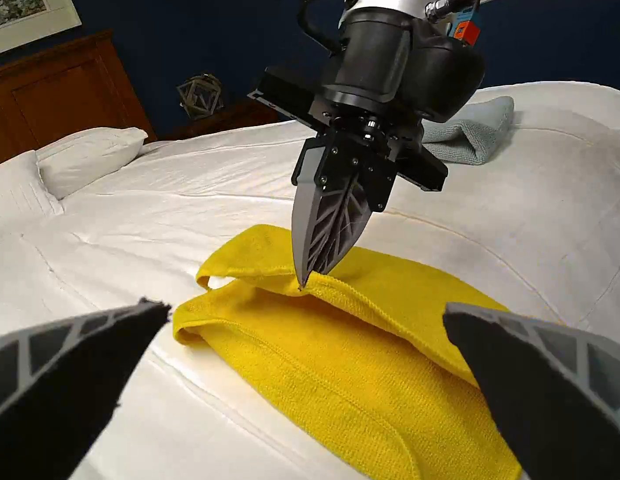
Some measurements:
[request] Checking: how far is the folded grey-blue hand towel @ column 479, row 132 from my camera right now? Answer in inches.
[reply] 17.5 inches or so.
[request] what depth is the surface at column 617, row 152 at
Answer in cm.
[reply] Depth: 43.0 centimeters.
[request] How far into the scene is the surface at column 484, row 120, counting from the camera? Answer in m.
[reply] The camera is 0.479 meters from the surface at column 484, row 120.
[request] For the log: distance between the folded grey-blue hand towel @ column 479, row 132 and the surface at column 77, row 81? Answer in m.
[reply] About 1.956 meters.
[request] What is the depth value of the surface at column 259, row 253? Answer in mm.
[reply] I'd estimate 357 millimeters.
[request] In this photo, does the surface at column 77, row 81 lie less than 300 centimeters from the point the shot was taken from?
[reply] yes
